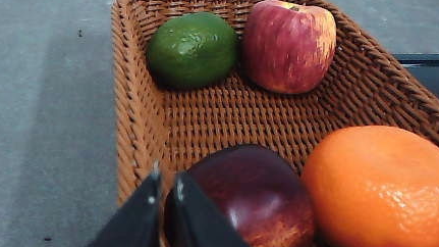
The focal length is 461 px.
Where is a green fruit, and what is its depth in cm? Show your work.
Pixel: (191, 48)
Edge pixels: (148, 62), (238, 39)
Apparent size = sqrt((238 - 148)^2 + (62 - 39)^2) = 93 px
Real size ≈ 7.3 cm
Depth = focal length * real size / apparent size = 461 * 7.3 / 93 = 36.2 cm
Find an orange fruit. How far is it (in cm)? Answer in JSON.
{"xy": [385, 193], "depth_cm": 21.1}
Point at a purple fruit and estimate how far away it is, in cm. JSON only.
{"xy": [256, 202], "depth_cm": 19.8}
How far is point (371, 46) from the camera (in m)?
0.347
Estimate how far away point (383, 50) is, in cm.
34.0
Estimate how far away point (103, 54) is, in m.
0.435
